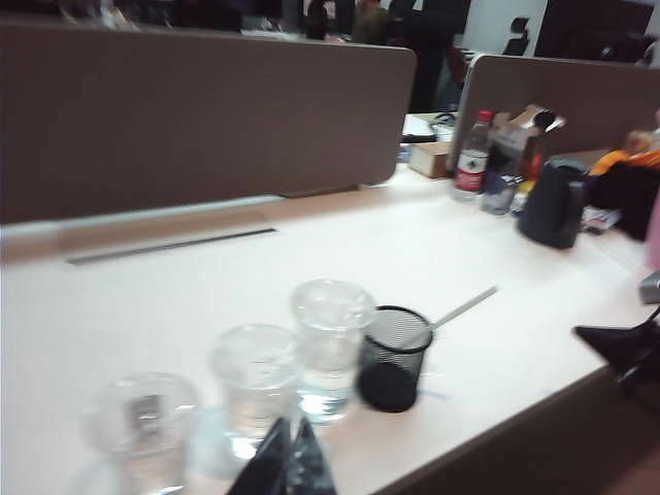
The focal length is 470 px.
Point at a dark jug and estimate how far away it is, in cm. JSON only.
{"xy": [551, 217], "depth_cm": 102.9}
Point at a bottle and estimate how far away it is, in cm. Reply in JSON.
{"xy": [470, 169], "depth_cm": 120.2}
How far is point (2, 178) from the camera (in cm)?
77.7
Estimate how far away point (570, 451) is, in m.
1.49
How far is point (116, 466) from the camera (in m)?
0.39
